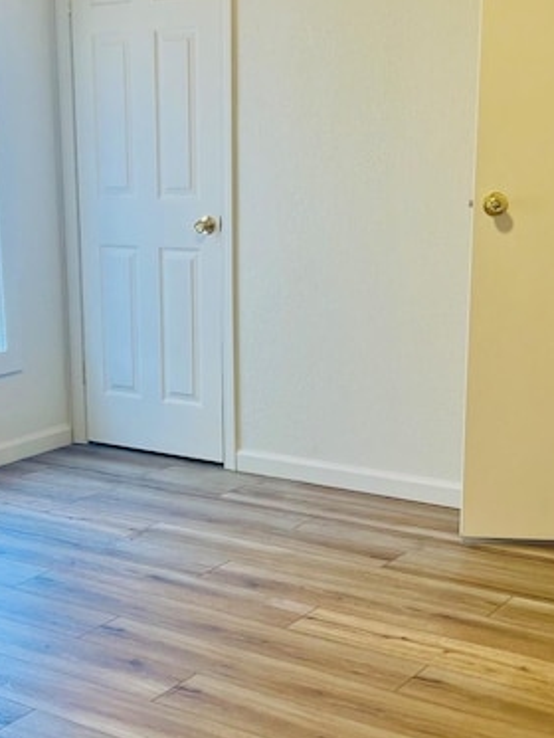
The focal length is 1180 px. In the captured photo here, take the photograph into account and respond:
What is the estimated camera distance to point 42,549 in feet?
12.3

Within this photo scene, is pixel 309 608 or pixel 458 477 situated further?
pixel 458 477

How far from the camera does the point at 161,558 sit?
144 inches

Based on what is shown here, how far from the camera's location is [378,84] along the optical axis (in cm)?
412

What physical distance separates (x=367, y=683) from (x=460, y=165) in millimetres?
1884

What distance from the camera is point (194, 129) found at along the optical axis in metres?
4.53

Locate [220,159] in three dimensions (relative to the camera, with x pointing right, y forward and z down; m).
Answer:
(-0.22, 4.48, -0.78)

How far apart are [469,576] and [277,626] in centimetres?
69

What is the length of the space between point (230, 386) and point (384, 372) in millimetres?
665

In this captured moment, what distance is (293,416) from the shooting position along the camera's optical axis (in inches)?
177

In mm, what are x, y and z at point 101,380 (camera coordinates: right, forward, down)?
(-745, 4982, 50)

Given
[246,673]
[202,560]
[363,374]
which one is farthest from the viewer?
[363,374]

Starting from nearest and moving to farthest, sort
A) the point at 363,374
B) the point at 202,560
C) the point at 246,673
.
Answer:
the point at 246,673 → the point at 202,560 → the point at 363,374

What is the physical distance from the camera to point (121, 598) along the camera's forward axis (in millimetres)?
3334

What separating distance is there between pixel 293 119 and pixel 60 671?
2263 mm

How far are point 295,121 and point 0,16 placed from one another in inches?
49.3

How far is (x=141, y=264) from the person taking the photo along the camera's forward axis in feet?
15.6

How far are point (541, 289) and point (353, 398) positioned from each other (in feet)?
3.01

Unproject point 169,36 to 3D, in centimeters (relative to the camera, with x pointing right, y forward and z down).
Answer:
(-41, 453, -126)

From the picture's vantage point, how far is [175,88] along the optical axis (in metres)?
4.55

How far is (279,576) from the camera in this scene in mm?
3530
